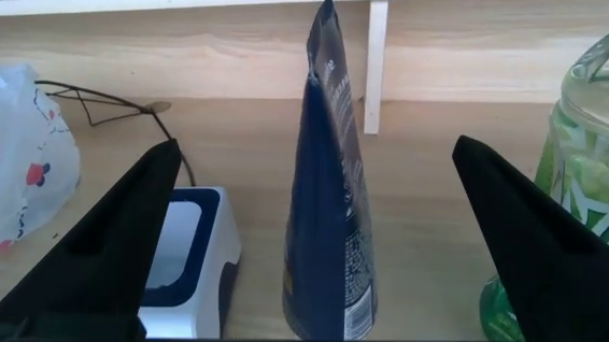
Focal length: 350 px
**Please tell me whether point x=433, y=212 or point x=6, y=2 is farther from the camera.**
Point x=6, y=2.

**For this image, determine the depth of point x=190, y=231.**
22.9 cm.

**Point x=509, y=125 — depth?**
43.3 cm.

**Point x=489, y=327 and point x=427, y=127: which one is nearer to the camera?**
Point x=489, y=327.

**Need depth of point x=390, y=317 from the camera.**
24.3 cm.

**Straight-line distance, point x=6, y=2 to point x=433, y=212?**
54.9 cm.

